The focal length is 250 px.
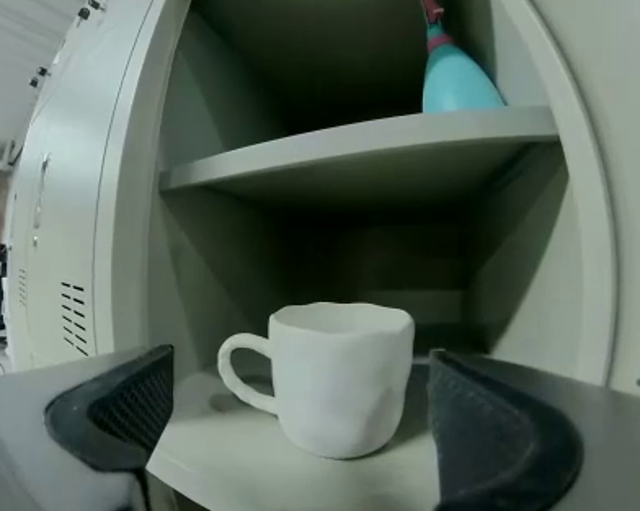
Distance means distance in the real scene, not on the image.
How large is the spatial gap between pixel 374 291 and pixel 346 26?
443 mm

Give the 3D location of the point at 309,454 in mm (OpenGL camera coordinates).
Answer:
(-4, -132, -141)

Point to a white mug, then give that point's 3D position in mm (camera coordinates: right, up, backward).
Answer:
(338, 377), at (11, -68, -131)

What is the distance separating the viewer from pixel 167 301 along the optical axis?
0.678 feet

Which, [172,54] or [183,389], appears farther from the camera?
[183,389]

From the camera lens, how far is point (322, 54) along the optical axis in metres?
0.303

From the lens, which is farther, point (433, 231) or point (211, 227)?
point (433, 231)

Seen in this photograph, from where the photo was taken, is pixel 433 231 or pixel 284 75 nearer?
pixel 284 75

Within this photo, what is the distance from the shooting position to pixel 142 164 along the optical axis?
5.85 inches

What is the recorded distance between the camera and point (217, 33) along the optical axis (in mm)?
245

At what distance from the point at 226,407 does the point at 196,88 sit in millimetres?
334

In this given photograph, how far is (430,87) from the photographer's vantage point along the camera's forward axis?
20.0cm

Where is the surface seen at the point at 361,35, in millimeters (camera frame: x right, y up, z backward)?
(65, 296, -260)

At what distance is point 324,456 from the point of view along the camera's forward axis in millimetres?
139

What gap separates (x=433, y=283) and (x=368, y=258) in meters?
0.133

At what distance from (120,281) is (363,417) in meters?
0.181

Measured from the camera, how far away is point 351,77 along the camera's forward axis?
0.362 meters

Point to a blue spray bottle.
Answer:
(461, 79)

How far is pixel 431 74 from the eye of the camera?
0.195 m

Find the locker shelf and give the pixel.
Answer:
[304,492]
